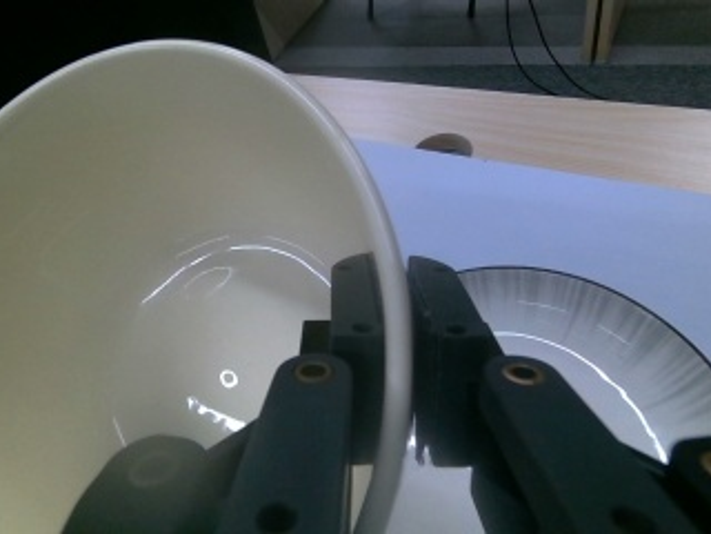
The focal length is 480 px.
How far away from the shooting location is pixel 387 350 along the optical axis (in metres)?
0.072

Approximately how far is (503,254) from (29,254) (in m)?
0.239

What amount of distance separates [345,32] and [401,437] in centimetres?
192.1

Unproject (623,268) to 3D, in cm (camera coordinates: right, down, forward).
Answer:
(14.7, 0.1, 26.7)

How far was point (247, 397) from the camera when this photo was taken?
12.6cm

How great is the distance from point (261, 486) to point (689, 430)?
8.63 inches

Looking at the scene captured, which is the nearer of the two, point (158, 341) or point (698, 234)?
point (158, 341)

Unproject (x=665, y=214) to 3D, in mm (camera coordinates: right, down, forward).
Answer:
(178, -30, 280)

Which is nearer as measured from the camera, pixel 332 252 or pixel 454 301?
pixel 454 301

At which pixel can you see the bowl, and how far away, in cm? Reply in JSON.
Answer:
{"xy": [98, 301], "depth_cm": 14.7}

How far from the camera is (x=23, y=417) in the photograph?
0.131 meters

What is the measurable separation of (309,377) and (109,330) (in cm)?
10.9

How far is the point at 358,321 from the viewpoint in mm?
74

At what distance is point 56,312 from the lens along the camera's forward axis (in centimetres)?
14.2

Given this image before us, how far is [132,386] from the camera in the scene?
0.142 meters

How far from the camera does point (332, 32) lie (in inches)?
70.88

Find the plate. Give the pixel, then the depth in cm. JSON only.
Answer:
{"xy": [609, 343], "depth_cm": 23.3}

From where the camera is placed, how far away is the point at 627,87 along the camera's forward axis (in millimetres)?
1216

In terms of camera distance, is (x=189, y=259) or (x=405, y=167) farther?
(x=405, y=167)
